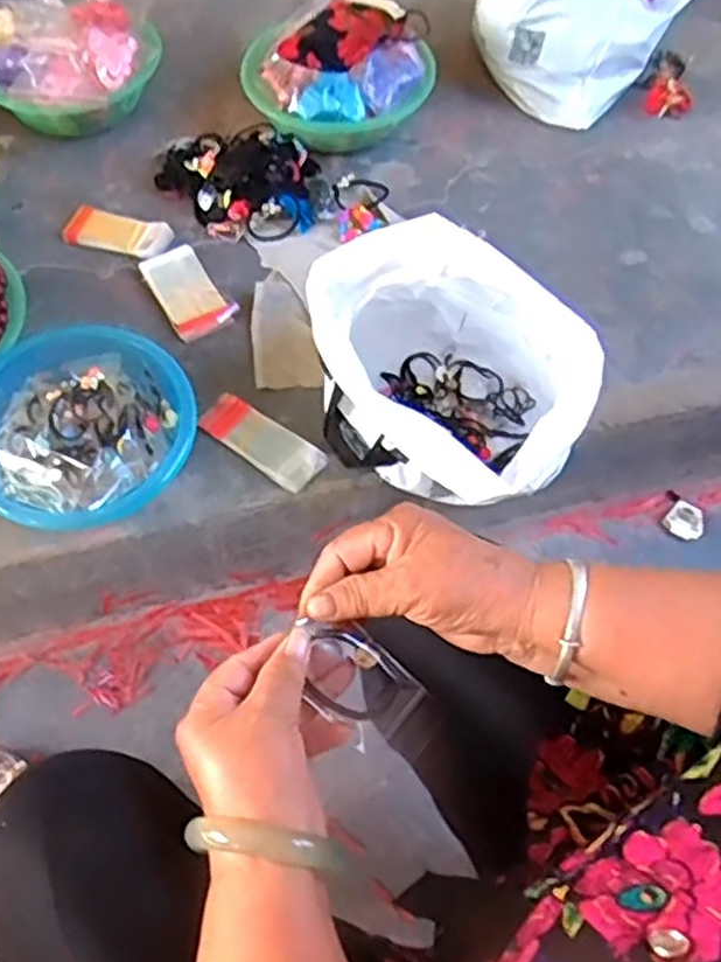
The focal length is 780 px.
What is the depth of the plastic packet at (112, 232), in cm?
95.1
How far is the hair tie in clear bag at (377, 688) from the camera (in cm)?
42.0
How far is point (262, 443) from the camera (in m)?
0.80
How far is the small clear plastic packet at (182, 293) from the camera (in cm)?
89.6
